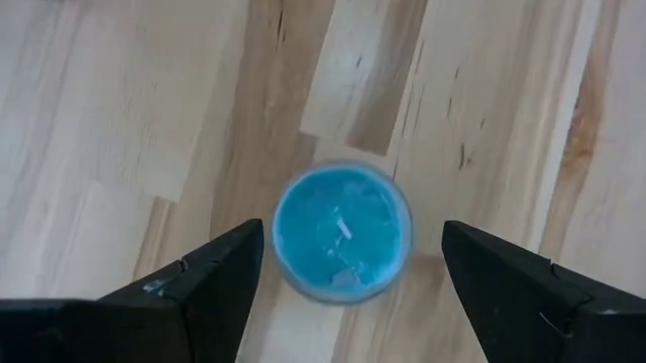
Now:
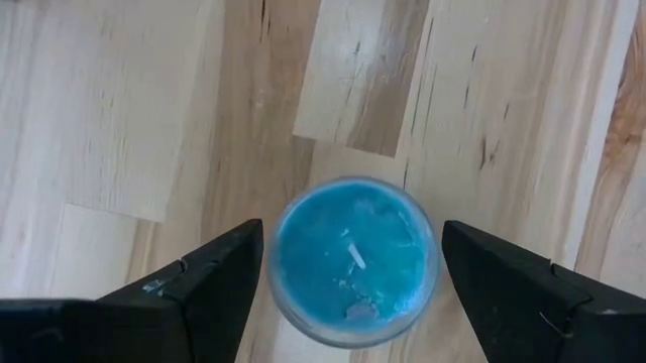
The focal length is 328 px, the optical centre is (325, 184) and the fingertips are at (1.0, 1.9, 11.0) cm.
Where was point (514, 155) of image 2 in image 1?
[488, 161]
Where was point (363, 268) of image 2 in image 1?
[349, 240]
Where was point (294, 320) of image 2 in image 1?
[288, 278]
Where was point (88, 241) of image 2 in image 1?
[108, 215]
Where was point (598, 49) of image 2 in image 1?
[558, 76]
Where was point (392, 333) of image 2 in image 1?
[370, 294]
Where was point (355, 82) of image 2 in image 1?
[356, 90]
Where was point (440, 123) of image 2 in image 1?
[426, 129]
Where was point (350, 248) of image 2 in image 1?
[339, 223]
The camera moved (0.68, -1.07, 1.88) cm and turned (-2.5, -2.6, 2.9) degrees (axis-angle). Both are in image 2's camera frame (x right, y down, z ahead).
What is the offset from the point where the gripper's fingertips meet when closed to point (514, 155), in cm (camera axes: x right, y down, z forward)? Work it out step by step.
Match in image 1: (488, 161)
Lens distortion: small
With the camera's turn undone = (488, 161) rotated by (2.5, 2.6, -2.9) degrees = (506, 137)
Parallax in y = 137 − 155 = -18 px
Pixels from centre = 137 − 184 = -47 px
Depth = (focal length × move down − pixels from centre × move ahead) ÷ parallax = (328 × (-1.07) − (-47) × 1.88) ÷ (-18) = (-350.96 − (-88.36)) ÷ (-18) = -262.6 ÷ (-18) = 14.6 cm
Right of the camera = (x − centre x) × depth ÷ focal length = (514 − 325) × 14.6 ÷ 328 = 8.4 cm
Down from the camera = (y − centre y) × depth ÷ focal length = (155 − 184) × 14.6 ÷ 328 = -1.3 cm
Offset = (right, down, depth) − fingertips = (8.4, -1.3, 14.6) − (1.0, 1.9, 11.0) = (7.4, -3.2, 3.6) cm
Between the fingers? no
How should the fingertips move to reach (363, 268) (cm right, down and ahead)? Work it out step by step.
Match in image 1: (349, 240)
Lens distortion: small
With the camera's turn undone = (349, 240) rotated by (2.5, 2.6, -2.9) degrees = (366, 224)
Parallax in y = 224 − 268 = -44 px
Pixels from centre = 224 − 184 = 40 px
Depth = (focal length × move down − pixels from centre × move ahead) ÷ parallax = (328 × (-1.07) − 40 × 1.88) ÷ (-44) = (-350.96 − 75.2) ÷ (-44) = -426.16 ÷ (-44) = 9.7 cm
Right of the camera = (x − centre x) × depth ÷ focal length = (363 − 325) × 9.7 ÷ 328 = 1.1 cm
Down from the camera = (y − centre y) × depth ÷ focal length = (268 − 184) × 9.7 ÷ 328 = 2.5 cm
Offset = (right, down, depth) − fingertips = (1.1, 2.5, 9.7) − (1.0, 1.9, 11.0) = (0.1, 0.6, -1.3) cm
Between the fingers? yes
